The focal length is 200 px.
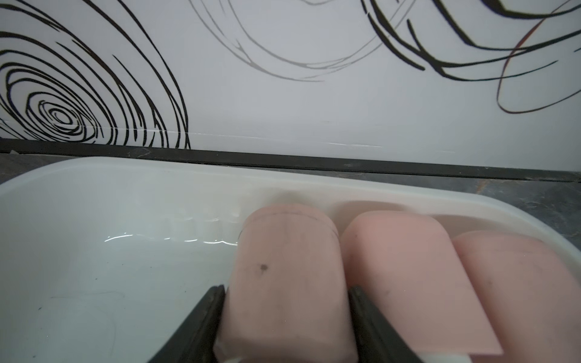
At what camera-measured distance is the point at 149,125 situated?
0.832 ft

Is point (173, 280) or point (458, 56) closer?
point (173, 280)

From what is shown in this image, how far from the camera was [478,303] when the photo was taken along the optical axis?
0.093 metres

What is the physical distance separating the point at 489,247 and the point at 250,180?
0.460 ft

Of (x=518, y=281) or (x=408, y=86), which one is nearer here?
(x=518, y=281)

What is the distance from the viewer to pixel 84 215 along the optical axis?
0.468ft

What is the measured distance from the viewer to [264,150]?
278 mm

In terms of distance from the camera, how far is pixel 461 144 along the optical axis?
10.85 inches

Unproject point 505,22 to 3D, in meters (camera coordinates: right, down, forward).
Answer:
(0.203, -0.135, 0.186)

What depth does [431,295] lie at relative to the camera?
0.297 feet

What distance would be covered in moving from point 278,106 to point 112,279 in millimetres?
211

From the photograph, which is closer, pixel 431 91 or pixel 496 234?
pixel 496 234

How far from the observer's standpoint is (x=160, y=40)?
0.635ft

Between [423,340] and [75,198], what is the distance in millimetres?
207

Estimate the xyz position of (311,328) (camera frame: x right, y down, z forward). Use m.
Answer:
(0.009, 0.046, 0.067)

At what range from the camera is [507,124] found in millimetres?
255

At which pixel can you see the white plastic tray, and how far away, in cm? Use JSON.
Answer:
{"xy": [94, 185], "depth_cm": 13.5}
